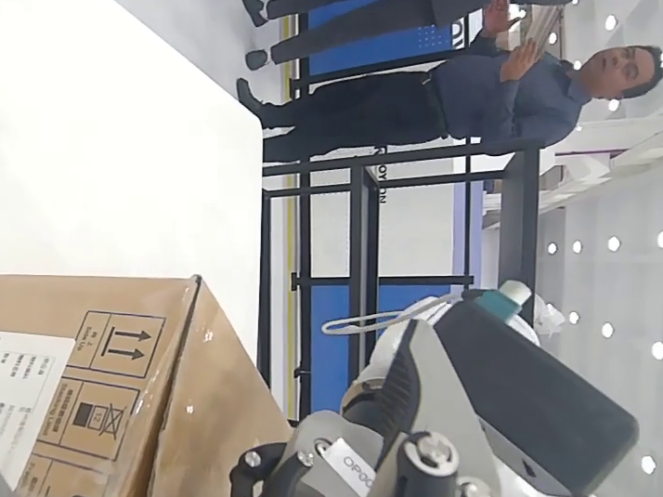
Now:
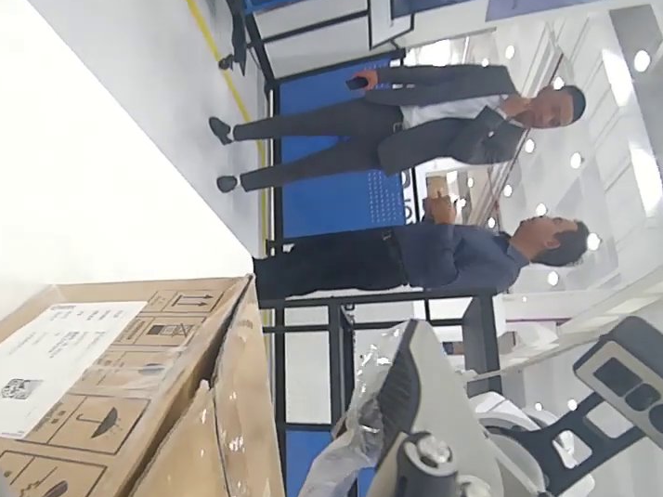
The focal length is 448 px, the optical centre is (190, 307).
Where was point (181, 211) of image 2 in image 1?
[163, 83]
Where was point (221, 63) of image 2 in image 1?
out of view
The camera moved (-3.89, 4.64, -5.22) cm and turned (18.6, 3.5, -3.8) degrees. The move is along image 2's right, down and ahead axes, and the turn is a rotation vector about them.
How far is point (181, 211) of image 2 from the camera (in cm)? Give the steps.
Match in image 1: (163, 83)
Lens distortion: small
Corrected for the turn = (163, 83) rotated by (-18.6, -3.5, 3.8) degrees = (148, 242)
Shift in x = 148 − 181 = -33 px
Pixels from centre = 148 − 190 = -42 px
Depth = (focal length × move right − pixels from centre × move ahead) ÷ shift = (448 × (-3.89) − (-42) × (-5.22)) ÷ (-33) = (-1742.72 − 219.24) ÷ (-33) = -1961.96 ÷ (-33) = 59.5 cm
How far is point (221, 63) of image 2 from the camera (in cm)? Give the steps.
Match in image 1: out of view, so can't triangulate
Depth ≈ 278.4 cm
